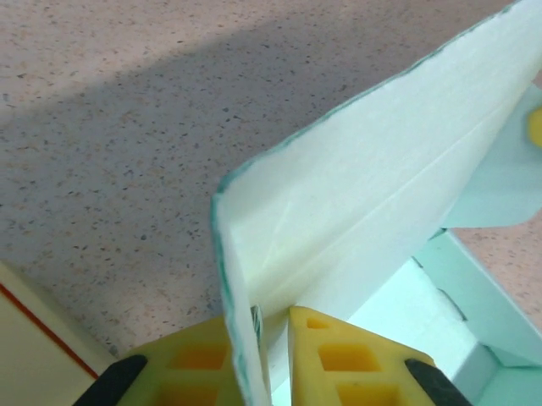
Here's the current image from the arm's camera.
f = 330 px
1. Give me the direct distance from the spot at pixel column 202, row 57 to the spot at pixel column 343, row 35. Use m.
0.139 meters
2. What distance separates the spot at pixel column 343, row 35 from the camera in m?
0.308 meters
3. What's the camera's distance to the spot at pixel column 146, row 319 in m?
0.182 meters
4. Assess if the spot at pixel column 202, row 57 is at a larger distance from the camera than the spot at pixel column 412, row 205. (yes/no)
Yes
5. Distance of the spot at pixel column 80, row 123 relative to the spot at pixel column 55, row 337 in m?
0.138 meters
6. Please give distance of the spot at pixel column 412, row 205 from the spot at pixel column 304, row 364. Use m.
0.084 meters
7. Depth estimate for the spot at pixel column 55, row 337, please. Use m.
0.134 meters
